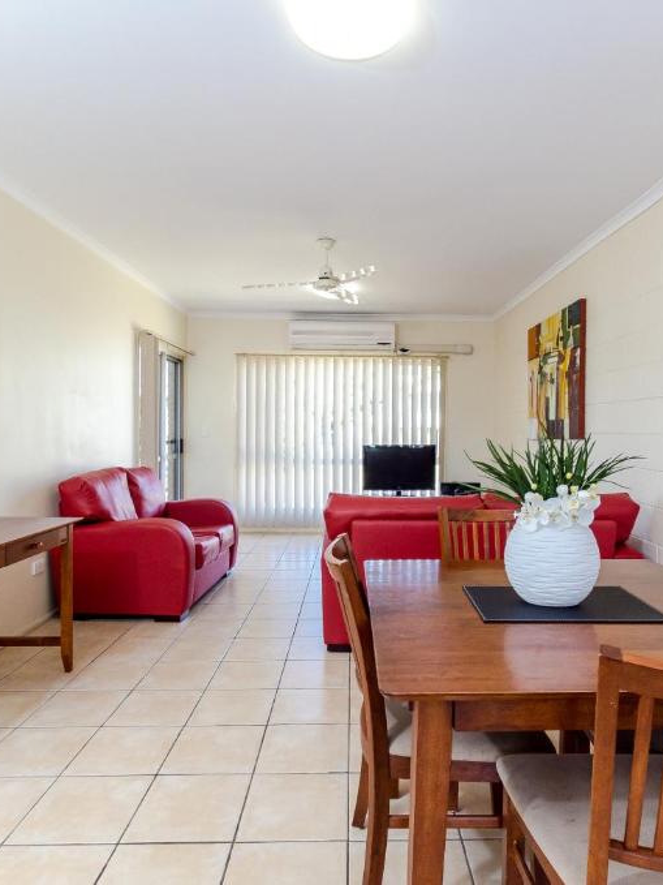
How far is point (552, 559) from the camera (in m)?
1.679
